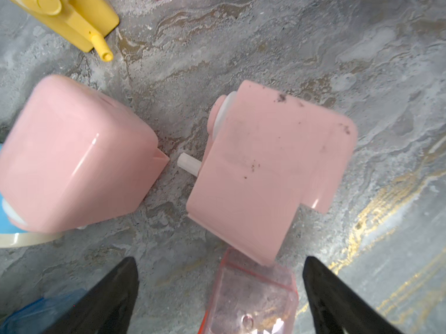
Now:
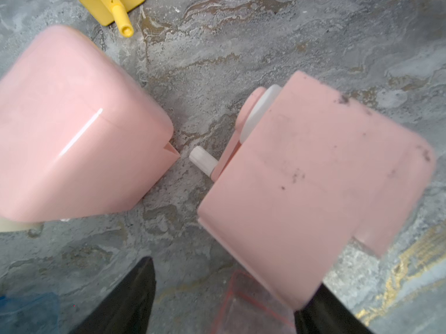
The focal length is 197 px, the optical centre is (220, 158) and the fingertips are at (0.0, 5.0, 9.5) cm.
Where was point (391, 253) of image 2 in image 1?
[352, 214]
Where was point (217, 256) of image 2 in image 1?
[211, 238]
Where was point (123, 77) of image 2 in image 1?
[108, 108]
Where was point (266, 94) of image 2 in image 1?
[225, 101]
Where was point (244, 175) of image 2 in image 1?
[214, 172]
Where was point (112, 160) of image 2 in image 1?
[111, 175]
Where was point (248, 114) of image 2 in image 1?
[214, 121]
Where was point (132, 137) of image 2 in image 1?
[124, 155]
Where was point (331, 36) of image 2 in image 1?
[286, 32]
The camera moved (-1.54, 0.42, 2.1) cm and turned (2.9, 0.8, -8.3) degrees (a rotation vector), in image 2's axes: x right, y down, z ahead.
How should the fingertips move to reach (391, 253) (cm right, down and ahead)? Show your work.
Match in image 1: (352, 214)
Lens distortion: small
Corrected for the turn = (352, 214) rotated by (-2.9, -0.8, 8.3) degrees = (340, 243)
Parallax in x = 340 - 391 = -51 px
Pixels from centre = 340 - 220 = 120 px
Depth = (focal length × move right - pixels from centre × move ahead) / parallax = (197 × (-1.54) - 120 × 2.1) / (-51) = (-303.38 - 252) / (-51) = -555.38 / (-51) = 10.9 cm
Right of the camera ≈ 9.5 cm
Down from the camera ≈ 5.0 cm
From the fingertips = (right, down, depth) - fingertips = (9.5, 5.0, 10.9) - (0.0, 5.0, 9.5) = (9.5, 0.0, 1.4) cm
If I closed now, would that point be between the fingertips? no
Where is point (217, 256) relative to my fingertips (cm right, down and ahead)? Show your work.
Match in image 1: (211, 238)
Lens distortion: small
Corrected for the turn = (211, 238) rotated by (-2.9, -0.8, 8.3) degrees = (196, 248)
Parallax in x = 196 - 217 = -21 px
Pixels from centre = 196 - 220 = -24 px
Depth = (focal length × move right - pixels from centre × move ahead) / parallax = (197 × (-1.54) - (-24) × 2.1) / (-21) = (-303.38 - (-50.4)) / (-21) = -252.98 / (-21) = 12.0 cm
Right of the camera ≈ -0.2 cm
Down from the camera ≈ 5.6 cm
From the fingertips = (right, down, depth) - fingertips = (-0.2, 5.6, 12.0) - (0.0, 5.0, 9.5) = (-0.2, 0.6, 2.5) cm
If I closed now, would that point be between the fingertips? no
